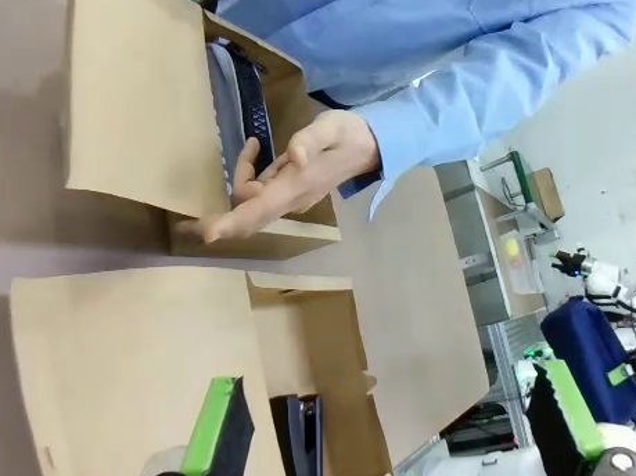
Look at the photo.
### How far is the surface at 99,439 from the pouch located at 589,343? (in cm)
64.1 cm

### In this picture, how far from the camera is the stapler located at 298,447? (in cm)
50.3 cm

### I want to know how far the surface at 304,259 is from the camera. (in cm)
65.7 cm

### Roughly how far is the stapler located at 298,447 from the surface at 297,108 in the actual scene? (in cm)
41.1 cm

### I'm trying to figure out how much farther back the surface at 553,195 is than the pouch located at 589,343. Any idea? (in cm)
174.9 cm

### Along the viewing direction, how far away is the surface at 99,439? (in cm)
27.7 cm

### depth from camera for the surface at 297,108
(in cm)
63.4 cm

